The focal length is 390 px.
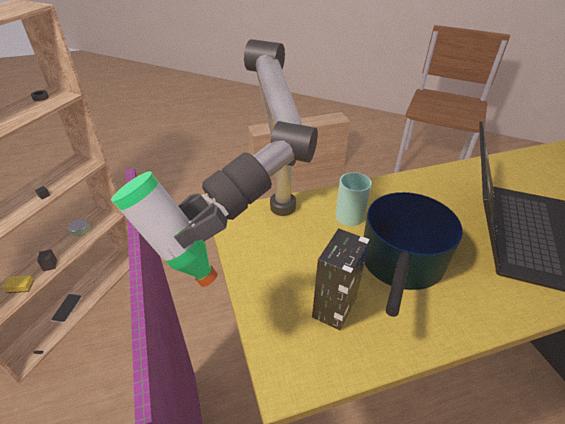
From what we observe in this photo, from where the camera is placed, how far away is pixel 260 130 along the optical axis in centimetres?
237.9

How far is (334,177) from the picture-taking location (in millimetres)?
2610

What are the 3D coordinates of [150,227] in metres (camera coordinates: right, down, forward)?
(-0.165, 0.020, 0.490)

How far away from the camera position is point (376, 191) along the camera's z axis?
110.7 centimetres

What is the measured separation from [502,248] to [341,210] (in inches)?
15.27

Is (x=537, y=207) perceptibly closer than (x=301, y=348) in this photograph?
No

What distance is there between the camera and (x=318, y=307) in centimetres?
76.0

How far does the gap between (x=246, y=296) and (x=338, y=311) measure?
0.205 m

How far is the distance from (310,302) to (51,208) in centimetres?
211.0

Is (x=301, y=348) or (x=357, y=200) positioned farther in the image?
(x=357, y=200)

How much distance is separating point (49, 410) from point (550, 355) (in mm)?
2003

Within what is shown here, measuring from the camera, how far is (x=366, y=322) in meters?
0.787

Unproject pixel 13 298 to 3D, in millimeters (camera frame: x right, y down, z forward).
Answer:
(-1020, 328, 1488)

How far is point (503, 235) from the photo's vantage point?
0.960 metres

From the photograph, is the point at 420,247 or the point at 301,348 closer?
the point at 301,348

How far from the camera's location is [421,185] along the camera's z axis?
3.704 feet

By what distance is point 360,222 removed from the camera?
1001 millimetres
